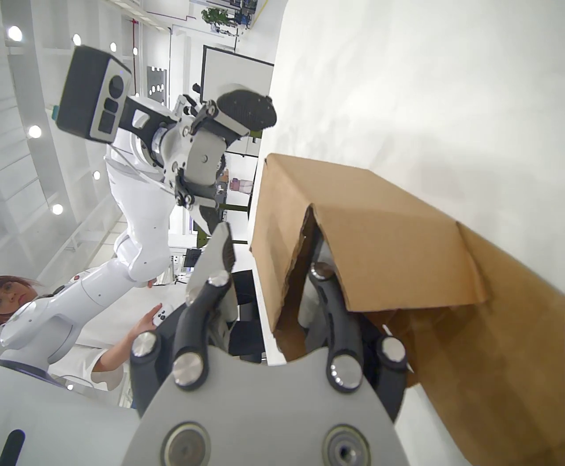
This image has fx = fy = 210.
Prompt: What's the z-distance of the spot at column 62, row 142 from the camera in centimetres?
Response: ~378.4 centimeters

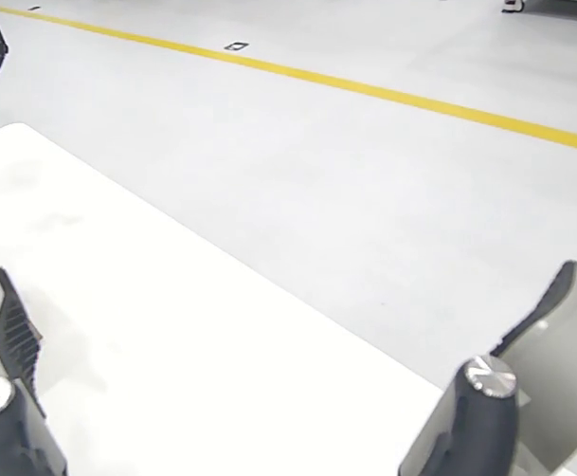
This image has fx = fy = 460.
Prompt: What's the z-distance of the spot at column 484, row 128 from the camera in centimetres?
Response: ~175.6 centimeters

